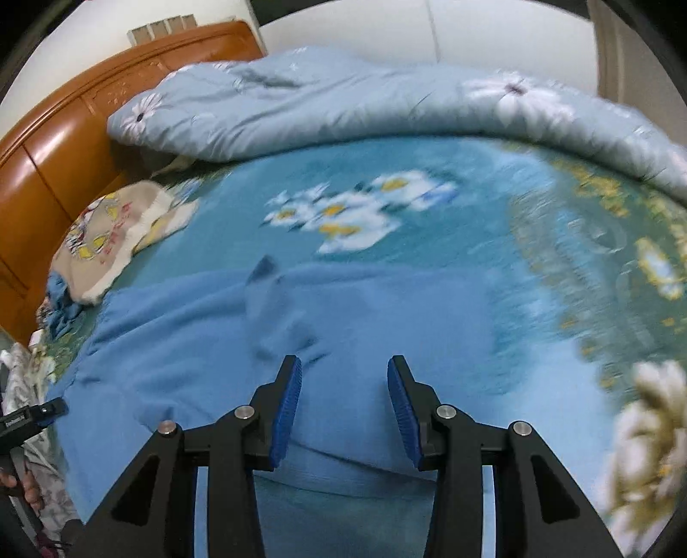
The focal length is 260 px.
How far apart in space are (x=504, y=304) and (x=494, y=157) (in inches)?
9.43

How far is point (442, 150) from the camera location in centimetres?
30.9

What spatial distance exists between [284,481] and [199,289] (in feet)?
0.631

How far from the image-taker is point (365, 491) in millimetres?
111

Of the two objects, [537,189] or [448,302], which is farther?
[537,189]

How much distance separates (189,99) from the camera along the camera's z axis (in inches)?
18.82

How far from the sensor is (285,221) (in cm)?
29.7

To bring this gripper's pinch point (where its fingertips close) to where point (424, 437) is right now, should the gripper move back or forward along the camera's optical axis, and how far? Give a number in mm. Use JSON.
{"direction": "back", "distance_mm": 61}

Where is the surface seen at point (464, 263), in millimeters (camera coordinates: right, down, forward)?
(96, -25, 189)

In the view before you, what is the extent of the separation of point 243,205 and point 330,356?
290 mm

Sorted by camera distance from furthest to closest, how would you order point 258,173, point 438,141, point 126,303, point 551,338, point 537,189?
point 258,173, point 438,141, point 126,303, point 537,189, point 551,338

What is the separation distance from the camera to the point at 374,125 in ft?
1.182

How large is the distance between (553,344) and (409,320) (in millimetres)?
102

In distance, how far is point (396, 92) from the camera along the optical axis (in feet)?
1.178

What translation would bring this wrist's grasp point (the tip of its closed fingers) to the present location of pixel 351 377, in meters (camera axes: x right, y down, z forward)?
(0.005, 0.012, 0.023)

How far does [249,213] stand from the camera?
0.333 metres

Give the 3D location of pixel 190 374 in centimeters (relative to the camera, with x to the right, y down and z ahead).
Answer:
(-11.9, 6.3, 17.7)

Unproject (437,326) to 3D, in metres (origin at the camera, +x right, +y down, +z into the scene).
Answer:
(0.062, 0.020, 0.161)

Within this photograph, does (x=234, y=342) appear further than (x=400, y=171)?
No

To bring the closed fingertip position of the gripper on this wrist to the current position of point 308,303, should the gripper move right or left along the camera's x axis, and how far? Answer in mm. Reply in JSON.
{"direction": "left", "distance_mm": 26}

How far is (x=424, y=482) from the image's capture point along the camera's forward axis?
0.107 metres

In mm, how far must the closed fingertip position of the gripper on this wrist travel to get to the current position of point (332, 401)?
30

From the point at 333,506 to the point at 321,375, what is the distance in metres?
0.081

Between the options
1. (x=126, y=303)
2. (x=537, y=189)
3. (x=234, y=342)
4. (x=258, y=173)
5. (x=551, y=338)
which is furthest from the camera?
(x=258, y=173)

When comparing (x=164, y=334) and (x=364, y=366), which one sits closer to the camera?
(x=364, y=366)

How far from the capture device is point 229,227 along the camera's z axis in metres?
0.326

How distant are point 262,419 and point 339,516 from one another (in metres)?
0.087
